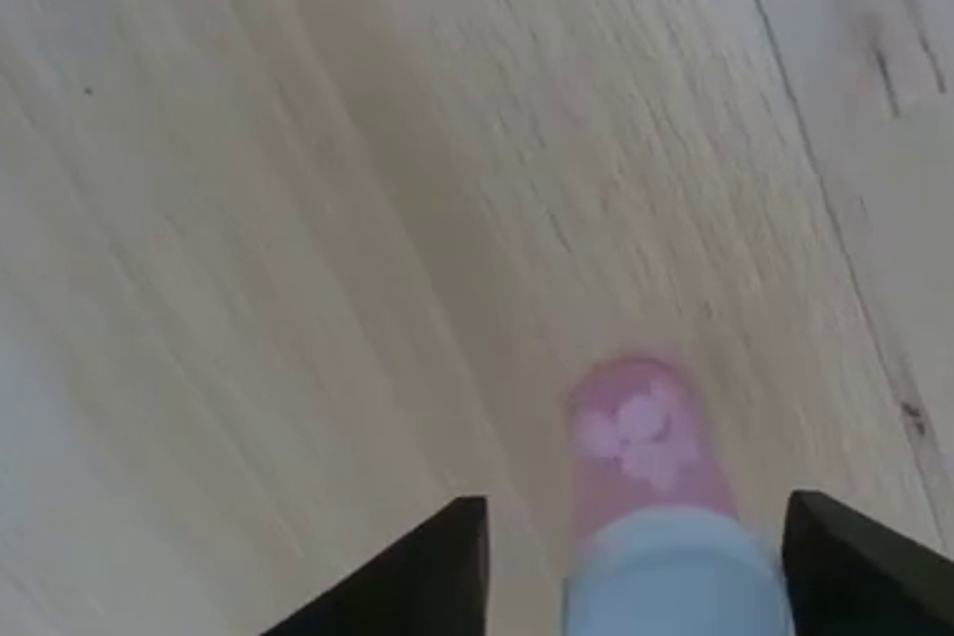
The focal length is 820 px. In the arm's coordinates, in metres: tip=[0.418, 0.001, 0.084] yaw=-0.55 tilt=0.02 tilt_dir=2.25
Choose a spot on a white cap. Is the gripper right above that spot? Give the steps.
White cap: pixel (677, 619)
Where the gripper would land: (637, 530)
Offset right in the picture ≈ 0.004 m
Offset up in the picture ≈ -0.005 m
Picture right, in the arm's axes = (cos(yaw), sin(yaw)) = (cos(-0.55), sin(-0.55)) = (0.853, -0.523)
Picture up, in the arm's axes = (-sin(yaw), cos(yaw)) = (0.523, 0.853)
Move = offset right × picture right + offset up × picture up = 0.004 × (0.853, -0.523) + (-0.005) × (0.523, 0.853) = (0.001, -0.006) m
Target = tip + move = (0.418, 0.001) + (0.001, -0.006) = (0.419, -0.005) m
Distance to move = √(0.001² + (-0.006)²) = 0.006 m
Lined up (within 0.02 m)? 0.006 < 0.02, so yes
